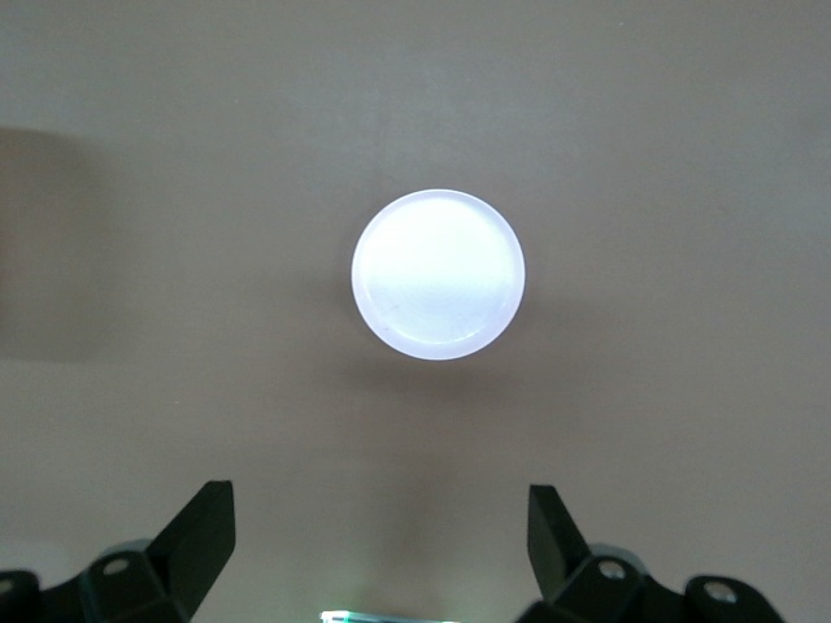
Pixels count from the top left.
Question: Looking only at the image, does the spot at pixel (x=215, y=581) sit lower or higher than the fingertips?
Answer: Lower

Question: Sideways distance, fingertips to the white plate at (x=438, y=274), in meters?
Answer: Right: 0.036m

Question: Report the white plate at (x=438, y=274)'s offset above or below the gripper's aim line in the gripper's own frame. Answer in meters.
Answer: Up: 0.057m

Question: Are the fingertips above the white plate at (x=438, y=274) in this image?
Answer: No

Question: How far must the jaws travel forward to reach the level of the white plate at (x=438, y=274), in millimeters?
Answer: 398mm

